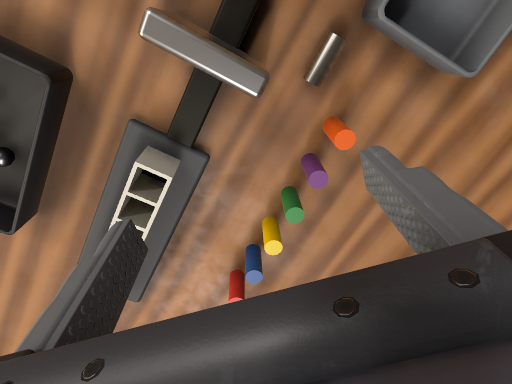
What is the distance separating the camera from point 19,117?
0.361 m

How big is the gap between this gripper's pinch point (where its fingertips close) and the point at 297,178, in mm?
262

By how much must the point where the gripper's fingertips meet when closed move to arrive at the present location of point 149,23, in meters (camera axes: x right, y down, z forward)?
(-0.077, -0.134, 0.093)

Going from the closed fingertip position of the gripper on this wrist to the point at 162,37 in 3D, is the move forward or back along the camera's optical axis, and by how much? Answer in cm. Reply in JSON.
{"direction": "forward", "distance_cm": 9.8}

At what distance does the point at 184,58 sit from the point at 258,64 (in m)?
0.065

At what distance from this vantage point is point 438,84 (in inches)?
14.37

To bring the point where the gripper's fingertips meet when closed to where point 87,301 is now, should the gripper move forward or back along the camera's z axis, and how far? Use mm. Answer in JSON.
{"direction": "back", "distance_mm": 44}

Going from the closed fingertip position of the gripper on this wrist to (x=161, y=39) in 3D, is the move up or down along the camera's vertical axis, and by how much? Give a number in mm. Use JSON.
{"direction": "up", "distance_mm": 124}

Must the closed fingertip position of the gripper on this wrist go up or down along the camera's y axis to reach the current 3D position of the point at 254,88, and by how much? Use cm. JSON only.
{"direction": "up", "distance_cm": 9.2}

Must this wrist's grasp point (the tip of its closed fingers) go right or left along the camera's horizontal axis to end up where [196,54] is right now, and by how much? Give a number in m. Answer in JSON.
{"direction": "left", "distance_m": 0.043}

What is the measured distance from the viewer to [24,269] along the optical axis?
460 mm

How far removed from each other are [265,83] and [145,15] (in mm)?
105

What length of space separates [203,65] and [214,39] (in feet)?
0.111

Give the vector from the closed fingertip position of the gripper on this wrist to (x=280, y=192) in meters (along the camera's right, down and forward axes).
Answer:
(0.036, -0.005, 0.263)

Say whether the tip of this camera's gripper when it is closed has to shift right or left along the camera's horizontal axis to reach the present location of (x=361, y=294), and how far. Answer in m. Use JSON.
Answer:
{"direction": "right", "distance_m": 0.024}

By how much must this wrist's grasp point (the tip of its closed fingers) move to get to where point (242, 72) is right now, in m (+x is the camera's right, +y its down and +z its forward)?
(-0.007, -0.103, 0.111)

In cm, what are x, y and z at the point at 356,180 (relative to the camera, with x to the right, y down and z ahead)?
(12.8, -1.5, 41.5)

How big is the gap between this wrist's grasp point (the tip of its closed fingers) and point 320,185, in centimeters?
21.3

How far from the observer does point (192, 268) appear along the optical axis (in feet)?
1.539

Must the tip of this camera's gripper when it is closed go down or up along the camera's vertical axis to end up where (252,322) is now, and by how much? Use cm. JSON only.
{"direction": "down", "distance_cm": 2.0}
